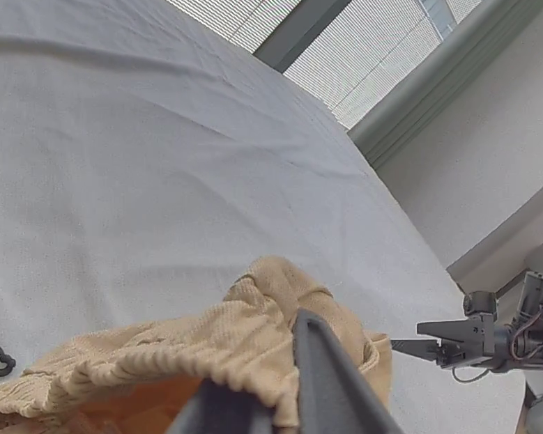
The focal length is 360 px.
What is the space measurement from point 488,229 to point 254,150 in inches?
66.70

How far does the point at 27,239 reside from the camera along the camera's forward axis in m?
0.268

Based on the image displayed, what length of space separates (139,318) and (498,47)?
2.310 meters

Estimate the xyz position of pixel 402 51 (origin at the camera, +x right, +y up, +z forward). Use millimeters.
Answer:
(694, 835, 1676)

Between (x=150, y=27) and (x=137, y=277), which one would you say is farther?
(x=150, y=27)

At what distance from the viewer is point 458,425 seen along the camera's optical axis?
0.558 meters

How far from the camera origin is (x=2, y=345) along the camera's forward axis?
0.212 meters

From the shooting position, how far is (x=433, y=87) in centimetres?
181.8

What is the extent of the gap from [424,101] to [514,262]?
1.277 metres

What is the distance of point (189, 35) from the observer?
0.915 m

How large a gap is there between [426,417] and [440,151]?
184.4 centimetres

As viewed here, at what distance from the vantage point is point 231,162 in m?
0.607

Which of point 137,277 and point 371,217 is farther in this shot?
point 371,217

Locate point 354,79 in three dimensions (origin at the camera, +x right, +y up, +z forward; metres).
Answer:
(0.425, 0.684, 1.701)

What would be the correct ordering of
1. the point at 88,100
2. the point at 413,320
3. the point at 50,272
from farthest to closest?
the point at 413,320
the point at 88,100
the point at 50,272

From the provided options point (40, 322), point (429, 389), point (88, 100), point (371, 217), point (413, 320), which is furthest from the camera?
point (371, 217)

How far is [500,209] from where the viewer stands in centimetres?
181.3

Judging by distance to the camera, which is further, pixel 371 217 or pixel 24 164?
pixel 371 217

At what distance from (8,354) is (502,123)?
2.279 m

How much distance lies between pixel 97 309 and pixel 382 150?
2037 millimetres

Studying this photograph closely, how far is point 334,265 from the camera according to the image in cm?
62.9

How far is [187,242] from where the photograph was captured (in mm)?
414

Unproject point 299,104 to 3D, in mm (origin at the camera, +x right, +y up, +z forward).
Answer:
(104, 411, 1278)
